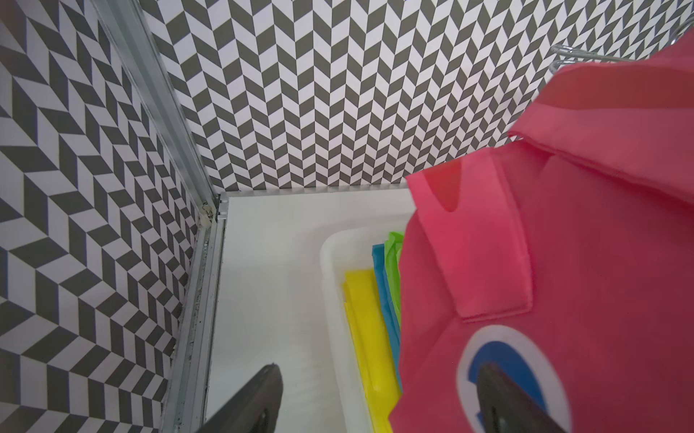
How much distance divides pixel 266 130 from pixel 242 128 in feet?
0.125

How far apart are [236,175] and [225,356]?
298 mm

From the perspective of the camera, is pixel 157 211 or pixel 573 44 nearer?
pixel 157 211

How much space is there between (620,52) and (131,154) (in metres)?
0.824

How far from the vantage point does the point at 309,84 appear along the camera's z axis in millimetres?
374

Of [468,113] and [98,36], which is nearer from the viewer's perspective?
[98,36]

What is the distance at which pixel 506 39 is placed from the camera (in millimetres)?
400

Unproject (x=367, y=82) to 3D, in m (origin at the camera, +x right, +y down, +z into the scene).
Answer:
(0.015, -0.215, 0.392)

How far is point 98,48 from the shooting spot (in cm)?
25.1

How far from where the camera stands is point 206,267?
1.310 ft

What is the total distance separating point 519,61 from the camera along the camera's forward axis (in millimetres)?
434

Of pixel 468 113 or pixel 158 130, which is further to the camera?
pixel 468 113

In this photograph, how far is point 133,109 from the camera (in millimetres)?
298

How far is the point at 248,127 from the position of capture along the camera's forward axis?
0.405 m

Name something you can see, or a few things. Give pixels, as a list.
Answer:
- blue cloth [381,269]
- yellow cloth [364,322]

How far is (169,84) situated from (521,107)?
0.629m

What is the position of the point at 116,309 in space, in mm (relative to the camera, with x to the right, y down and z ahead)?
(-254, 83, 253)

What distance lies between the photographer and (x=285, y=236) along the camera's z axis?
448 mm
